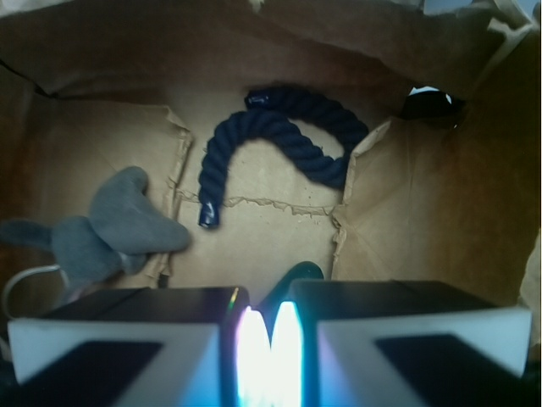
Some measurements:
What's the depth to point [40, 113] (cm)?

16.6 centimetres.

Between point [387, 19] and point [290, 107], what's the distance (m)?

0.074 metres.

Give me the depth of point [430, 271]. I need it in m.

0.174 metres.

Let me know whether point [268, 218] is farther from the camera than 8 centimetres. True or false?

True.

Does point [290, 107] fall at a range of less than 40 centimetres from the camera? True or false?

True.

